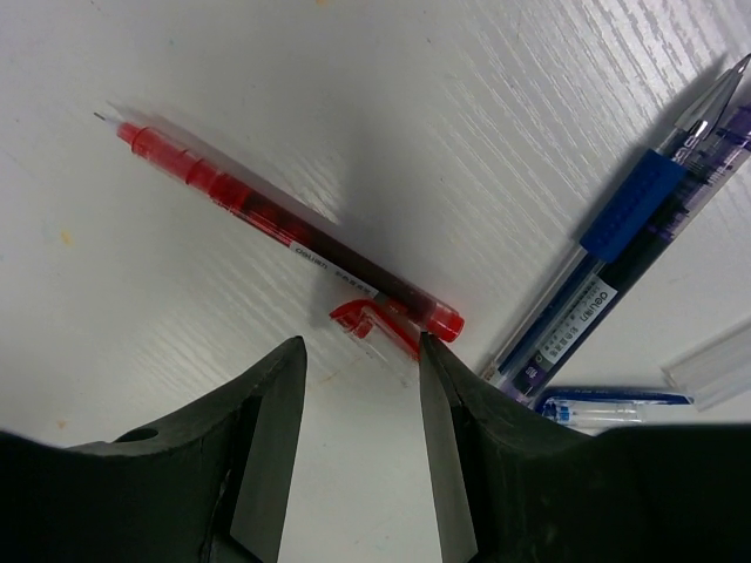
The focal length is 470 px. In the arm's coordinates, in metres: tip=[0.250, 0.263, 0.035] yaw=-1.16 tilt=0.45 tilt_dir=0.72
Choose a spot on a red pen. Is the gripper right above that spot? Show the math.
Red pen: at (149, 143)
Going straight down, the gripper lands at: (366, 331)
Gap right in the picture ≈ -0.060 m
Gap up in the picture ≈ 0.063 m
Picture right, in the arm's axes = (cos(yaw), sin(yaw)) = (cos(-1.16), sin(-1.16)) = (0.399, -0.917)
Picture up, in the arm's axes = (-sin(yaw), cos(yaw)) = (0.917, 0.399)
Move = gap right * picture right + gap up * picture up = -0.060 * (0.399, -0.917) + 0.063 * (0.917, 0.399) = (0.034, 0.080) m
Target = tip + move = (0.250, 0.263) + (0.034, 0.080) = (0.284, 0.343) m
Length of the move = sqrt(0.034^2 + 0.080^2) = 0.087 m
Lined up (within 0.02 m)? 0.087 >= 0.02, so no
